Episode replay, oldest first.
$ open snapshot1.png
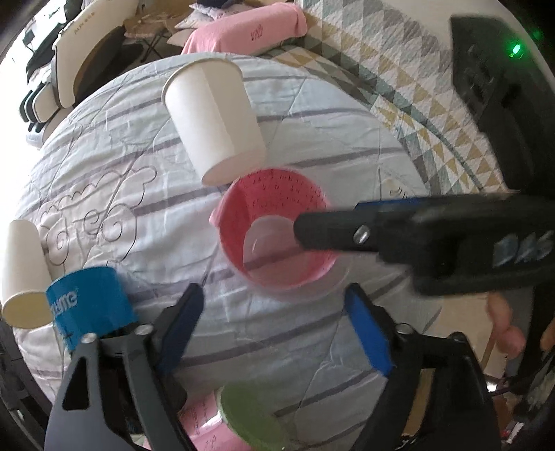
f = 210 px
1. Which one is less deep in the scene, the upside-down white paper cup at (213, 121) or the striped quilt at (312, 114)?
the upside-down white paper cup
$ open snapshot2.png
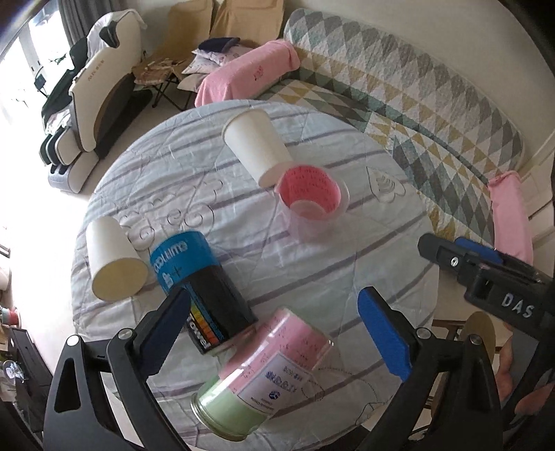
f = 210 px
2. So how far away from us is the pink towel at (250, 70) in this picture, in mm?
712 mm
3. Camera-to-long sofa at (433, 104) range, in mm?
715 mm
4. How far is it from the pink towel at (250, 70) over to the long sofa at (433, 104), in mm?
910 mm
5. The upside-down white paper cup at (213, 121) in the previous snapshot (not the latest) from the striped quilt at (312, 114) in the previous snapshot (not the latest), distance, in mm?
123 mm
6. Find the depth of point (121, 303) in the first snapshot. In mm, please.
106 mm
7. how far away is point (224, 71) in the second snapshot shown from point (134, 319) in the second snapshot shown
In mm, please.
859 mm
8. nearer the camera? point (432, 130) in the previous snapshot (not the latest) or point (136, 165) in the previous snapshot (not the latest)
point (136, 165) in the previous snapshot (not the latest)
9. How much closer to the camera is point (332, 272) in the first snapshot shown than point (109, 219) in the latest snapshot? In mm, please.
44 mm
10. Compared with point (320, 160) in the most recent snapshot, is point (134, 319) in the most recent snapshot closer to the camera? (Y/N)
Y
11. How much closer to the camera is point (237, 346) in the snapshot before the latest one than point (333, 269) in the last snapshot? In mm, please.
94 mm
